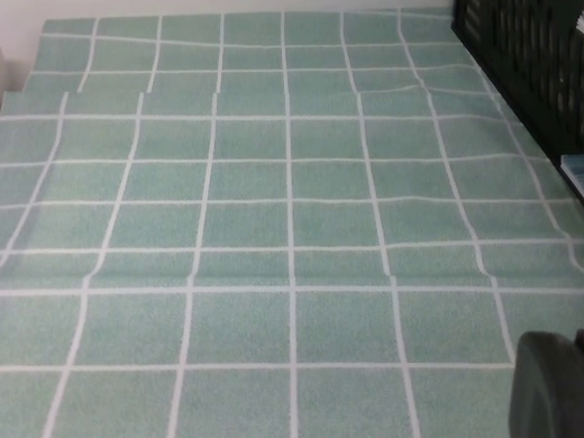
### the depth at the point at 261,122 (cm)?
Looks like 45.2 centimetres.

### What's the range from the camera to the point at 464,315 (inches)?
Its depth is about 12.6 inches.

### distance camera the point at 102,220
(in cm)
Depth: 37.8 centimetres.

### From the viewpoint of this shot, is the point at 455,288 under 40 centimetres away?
Yes.

